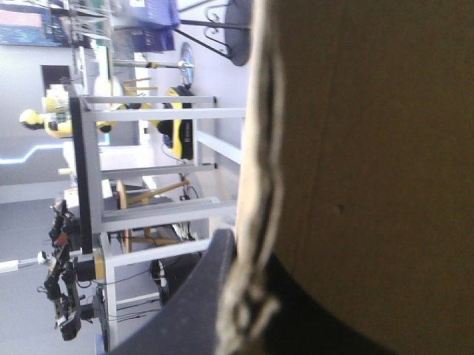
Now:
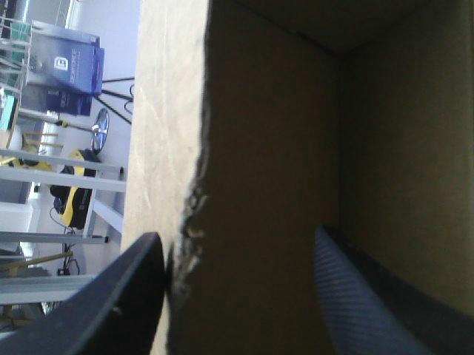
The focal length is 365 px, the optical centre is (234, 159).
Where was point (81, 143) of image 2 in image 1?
[173, 81]
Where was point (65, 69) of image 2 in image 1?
[142, 6]
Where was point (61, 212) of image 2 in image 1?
[171, 147]
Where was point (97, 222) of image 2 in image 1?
[203, 150]
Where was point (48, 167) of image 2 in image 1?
[150, 106]
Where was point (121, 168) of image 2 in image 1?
[214, 97]
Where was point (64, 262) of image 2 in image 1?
[183, 189]
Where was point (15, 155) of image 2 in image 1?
[120, 101]
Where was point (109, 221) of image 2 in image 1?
[215, 148]
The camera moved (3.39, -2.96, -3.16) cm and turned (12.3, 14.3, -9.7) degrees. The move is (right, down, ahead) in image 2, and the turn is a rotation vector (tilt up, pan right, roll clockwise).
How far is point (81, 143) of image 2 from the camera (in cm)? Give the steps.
Match in image 1: (173, 81)
Lens distortion: small
Corrected for the turn = (173, 81) rotated by (-12.3, -14.3, 9.7) degrees = (85, 140)
Parallax in x = 85 − 81 = 4 px, too small to triangulate
Depth by eye ≈ 361.6 cm
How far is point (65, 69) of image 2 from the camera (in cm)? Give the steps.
Match in image 1: (142, 6)
Lens distortion: small
Corrected for the turn = (142, 6) rotated by (-12.3, -14.3, 9.7) degrees = (70, 62)
Parallax in y = 62 − 69 = -7 px, too small to triangulate
Depth by eye ≈ 198.9 cm
